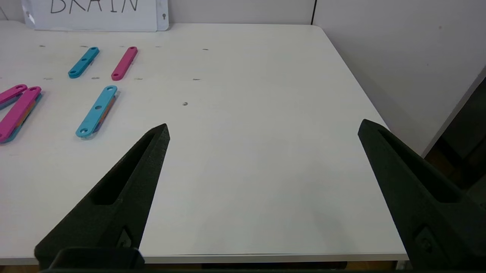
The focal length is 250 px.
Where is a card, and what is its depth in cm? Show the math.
Pixel: (95, 13)
Edge pixels: (31, 15), (157, 15)
Apparent size = 157 - 31 = 126 px
Actual size ≈ 30.0 cm
Depth = focal length · actual size / apparent size = 250 · 30.0 / 126 = 59.5 cm
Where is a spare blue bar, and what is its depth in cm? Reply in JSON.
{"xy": [83, 61], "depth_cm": 46.5}
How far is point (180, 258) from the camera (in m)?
0.220
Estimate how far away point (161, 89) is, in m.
0.414
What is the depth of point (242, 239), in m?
0.232
